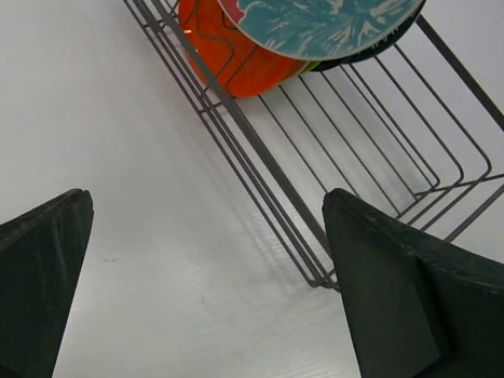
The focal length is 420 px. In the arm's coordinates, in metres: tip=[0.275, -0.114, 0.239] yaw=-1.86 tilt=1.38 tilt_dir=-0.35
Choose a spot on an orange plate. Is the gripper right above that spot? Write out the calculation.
Orange plate: at (246, 69)
Where the gripper would land: (135, 292)
Offset right in the picture: about 0.077 m
Offset up in the picture: about 0.196 m
Picture right, in the arm's axes = (cos(yaw), sin(yaw)) = (cos(-1.86), sin(-1.86)) = (-0.285, -0.958)
Picture up, in the arm's axes = (-sin(yaw), cos(yaw)) = (0.958, -0.285)
Move = offset right * picture right + offset up * picture up = 0.077 * (-0.285, -0.958) + 0.196 * (0.958, -0.285) = (0.166, -0.130) m
Goal = tip + move = (0.275, -0.114) + (0.166, -0.130) = (0.441, -0.244) m
Distance to move = sqrt(0.166^2 + (-0.130)^2) = 0.211 m
Lined up (within 0.02 m)? 0.211 >= 0.02, so no
